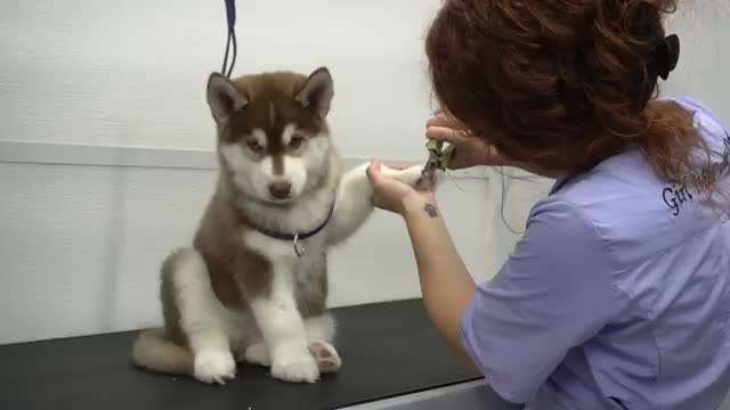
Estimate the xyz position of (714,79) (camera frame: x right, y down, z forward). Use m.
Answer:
(0.96, -0.35, 1.76)

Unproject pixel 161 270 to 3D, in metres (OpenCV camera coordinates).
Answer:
(-0.34, 0.11, 1.07)

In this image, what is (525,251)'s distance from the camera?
67 cm

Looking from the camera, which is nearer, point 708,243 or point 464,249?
point 708,243

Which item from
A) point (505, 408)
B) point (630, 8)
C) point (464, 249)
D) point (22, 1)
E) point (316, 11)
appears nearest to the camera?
point (630, 8)

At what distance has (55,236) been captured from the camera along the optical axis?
4.24 feet

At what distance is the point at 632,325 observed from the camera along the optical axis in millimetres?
652

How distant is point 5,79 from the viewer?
122 centimetres

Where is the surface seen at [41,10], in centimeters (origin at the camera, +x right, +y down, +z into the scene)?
(-62, -38, 123)

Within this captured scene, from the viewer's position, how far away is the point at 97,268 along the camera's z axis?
1.34m

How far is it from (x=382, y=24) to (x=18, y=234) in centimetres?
94

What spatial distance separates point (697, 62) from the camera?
1750 mm

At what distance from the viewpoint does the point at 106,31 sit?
4.25 feet

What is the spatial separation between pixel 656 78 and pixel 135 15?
1051mm

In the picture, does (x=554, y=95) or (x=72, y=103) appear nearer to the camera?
(x=554, y=95)

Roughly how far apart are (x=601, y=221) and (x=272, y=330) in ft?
1.67

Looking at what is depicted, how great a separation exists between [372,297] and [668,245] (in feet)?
3.53

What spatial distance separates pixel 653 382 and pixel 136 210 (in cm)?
106

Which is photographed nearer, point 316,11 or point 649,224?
point 649,224

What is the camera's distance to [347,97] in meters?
1.57

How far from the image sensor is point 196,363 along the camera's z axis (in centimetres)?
97

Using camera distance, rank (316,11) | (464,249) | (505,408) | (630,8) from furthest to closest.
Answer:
(464,249) → (316,11) → (505,408) → (630,8)

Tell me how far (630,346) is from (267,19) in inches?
42.6
